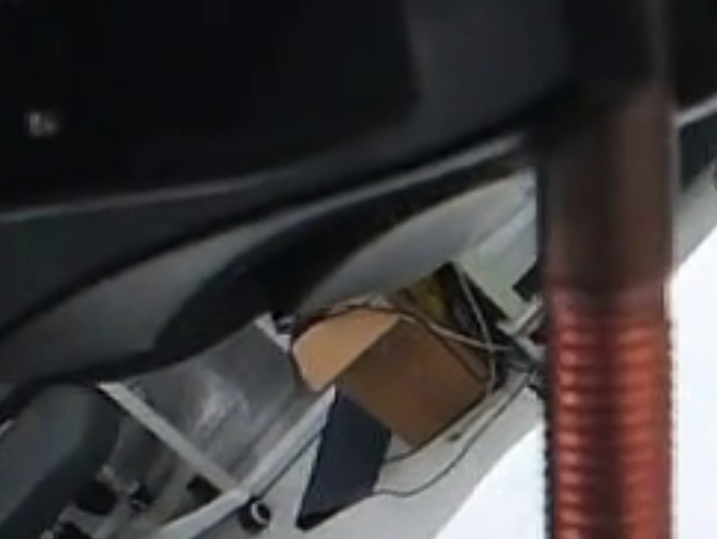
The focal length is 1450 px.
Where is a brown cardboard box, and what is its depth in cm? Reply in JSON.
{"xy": [407, 377], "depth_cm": 245.4}
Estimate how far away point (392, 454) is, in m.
2.613
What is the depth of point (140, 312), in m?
0.130
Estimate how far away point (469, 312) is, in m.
2.567
